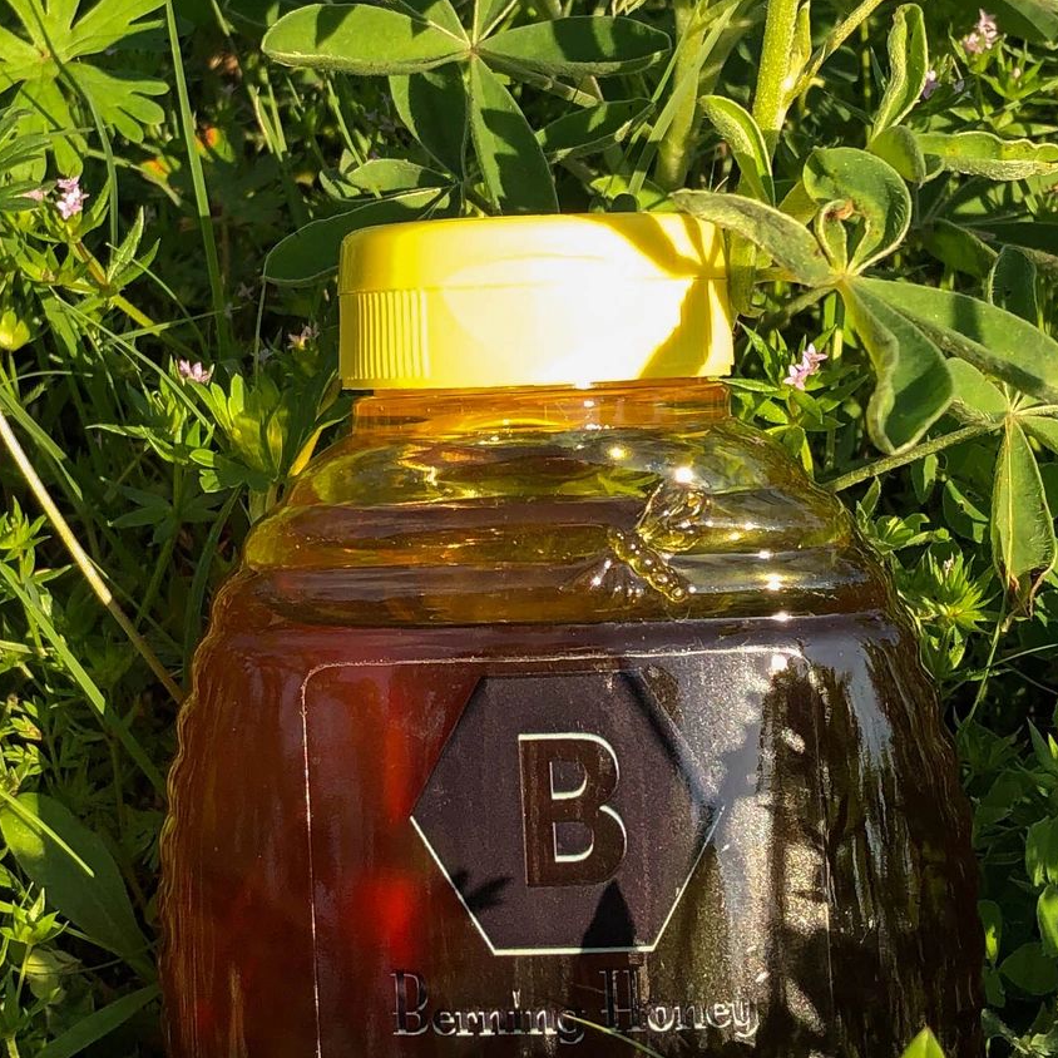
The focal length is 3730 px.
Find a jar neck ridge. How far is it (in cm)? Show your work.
Pixel: (537, 410)
Edge pixels: (352, 418), (727, 401)
Apparent size = √((727 - 352)² + (418 - 401)²) = 375 px
Actual size ≈ 4.1 cm
Depth = focal length × actual size / apparent size = 3730 × 4.1 / 375 = 40.8 cm
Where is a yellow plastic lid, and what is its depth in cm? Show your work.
Pixel: (530, 301)
Edge pixels: (340, 311), (727, 296)
Apparent size = √((727 - 340)² + (311 - 296)²) = 387 px
Actual size ≈ 4.2 cm
Depth = focal length × actual size / apparent size = 3730 × 4.2 / 387 = 40.5 cm
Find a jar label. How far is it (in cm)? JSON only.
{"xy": [564, 911], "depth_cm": 38.1}
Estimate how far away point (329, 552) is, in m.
0.402
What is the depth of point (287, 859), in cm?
38.8
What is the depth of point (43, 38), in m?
0.509
